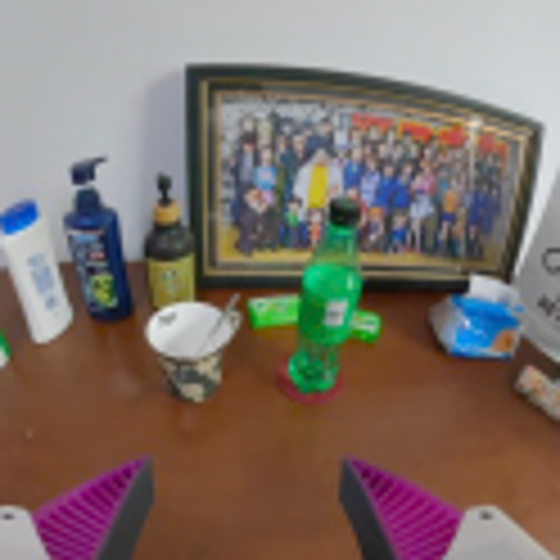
- point (508, 178) z-depth (inches): 24.6
- spatial distance point (142, 426) to point (431, 250) (inches): 21.6
- larger camera distance point (431, 250) or point (137, 56): point (431, 250)
